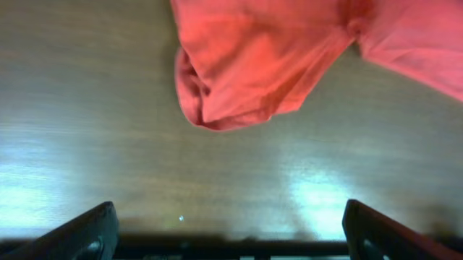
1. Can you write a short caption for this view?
Red fabric lies crumpled on a shiny brownish surface.
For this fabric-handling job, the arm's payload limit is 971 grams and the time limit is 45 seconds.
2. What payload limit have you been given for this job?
The payload limit is 971 grams.
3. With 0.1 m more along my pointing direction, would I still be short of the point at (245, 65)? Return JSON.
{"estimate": true}
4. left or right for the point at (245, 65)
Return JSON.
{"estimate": "right"}
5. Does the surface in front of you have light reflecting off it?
Yes, bright reflections show on the surface.
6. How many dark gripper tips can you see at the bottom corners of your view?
There are two dark gripper tips, one in each bottom corner.
